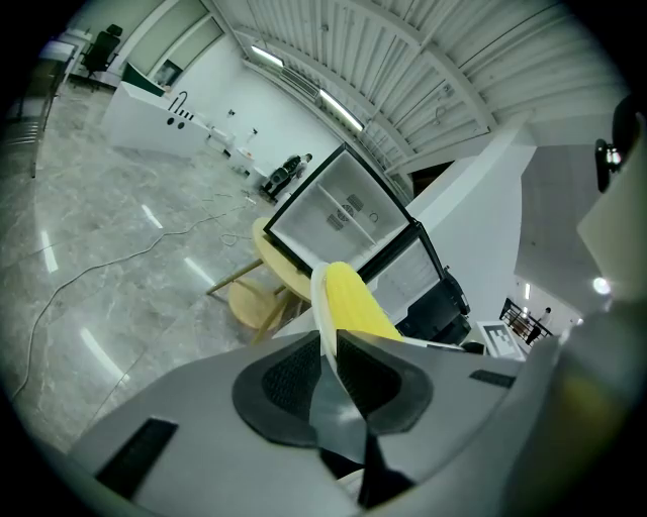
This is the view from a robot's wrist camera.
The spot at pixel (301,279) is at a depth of 0.60 meters.
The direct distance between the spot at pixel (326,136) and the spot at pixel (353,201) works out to 3.90 meters.
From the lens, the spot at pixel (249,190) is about 2.95 meters away.
